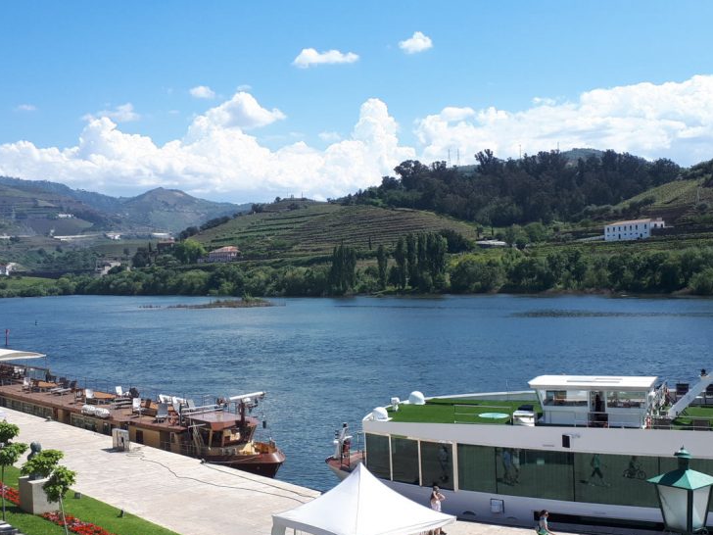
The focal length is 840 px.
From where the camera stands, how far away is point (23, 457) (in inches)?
1239

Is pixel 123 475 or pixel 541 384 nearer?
pixel 541 384

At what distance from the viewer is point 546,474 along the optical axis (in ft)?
75.7

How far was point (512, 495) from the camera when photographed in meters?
23.5

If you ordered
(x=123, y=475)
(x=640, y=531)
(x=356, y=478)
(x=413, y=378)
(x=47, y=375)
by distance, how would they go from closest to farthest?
(x=356, y=478)
(x=640, y=531)
(x=123, y=475)
(x=47, y=375)
(x=413, y=378)

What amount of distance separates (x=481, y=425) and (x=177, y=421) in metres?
17.0

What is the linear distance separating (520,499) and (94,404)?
26.5 metres

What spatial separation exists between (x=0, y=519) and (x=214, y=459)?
12193 millimetres

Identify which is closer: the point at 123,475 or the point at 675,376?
the point at 123,475

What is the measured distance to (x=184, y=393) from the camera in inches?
2314

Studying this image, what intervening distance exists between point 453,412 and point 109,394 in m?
25.8

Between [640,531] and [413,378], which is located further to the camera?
[413,378]

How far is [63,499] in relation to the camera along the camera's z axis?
894 inches

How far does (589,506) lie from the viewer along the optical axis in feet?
73.8

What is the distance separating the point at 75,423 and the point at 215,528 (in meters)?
20.4

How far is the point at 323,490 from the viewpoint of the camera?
32.5m

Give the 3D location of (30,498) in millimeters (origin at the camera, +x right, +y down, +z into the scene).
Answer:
(-8875, 6293, 22952)

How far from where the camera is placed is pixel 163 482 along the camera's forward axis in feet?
92.9

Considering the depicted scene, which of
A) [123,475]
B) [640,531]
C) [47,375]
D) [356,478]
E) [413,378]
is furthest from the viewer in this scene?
[413,378]

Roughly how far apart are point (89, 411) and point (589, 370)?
37.5m

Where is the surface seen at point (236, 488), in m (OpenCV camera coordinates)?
(-3.95, 7.29, 27.63)

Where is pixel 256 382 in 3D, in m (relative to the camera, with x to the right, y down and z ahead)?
(-7.46, 8.57, 62.41)

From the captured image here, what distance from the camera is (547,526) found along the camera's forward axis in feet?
72.8
